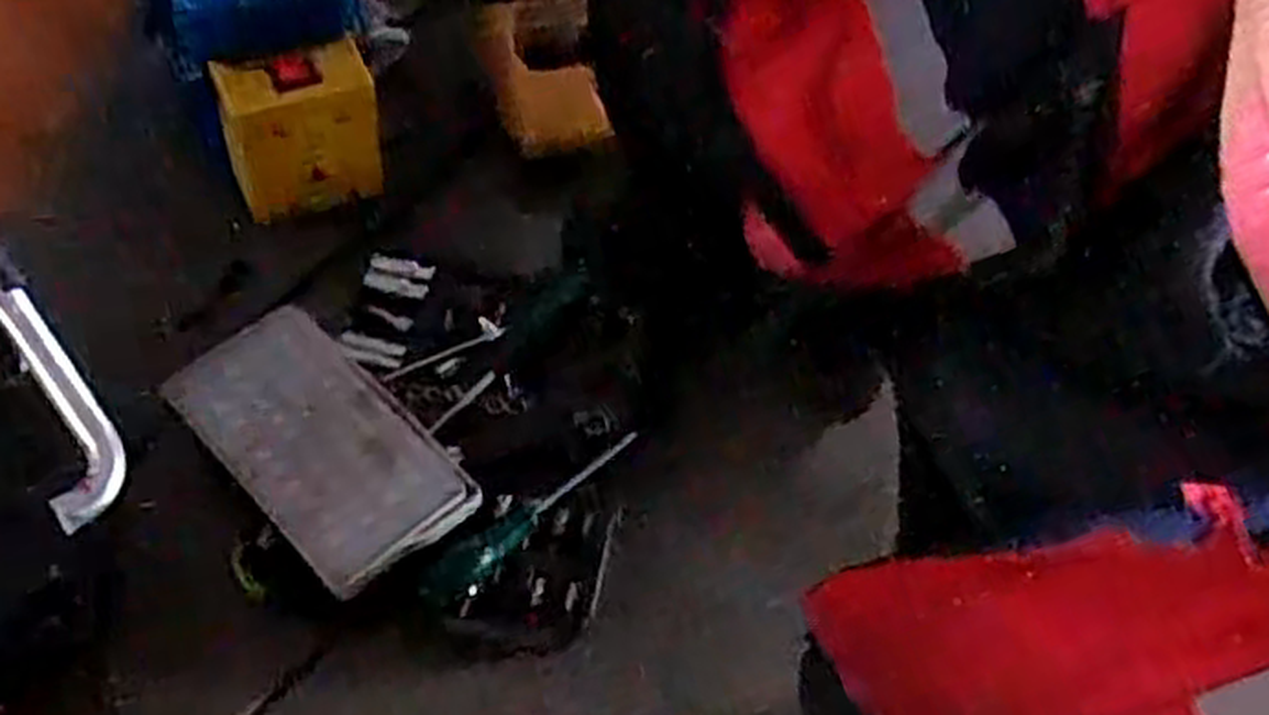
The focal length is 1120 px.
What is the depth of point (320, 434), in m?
0.754
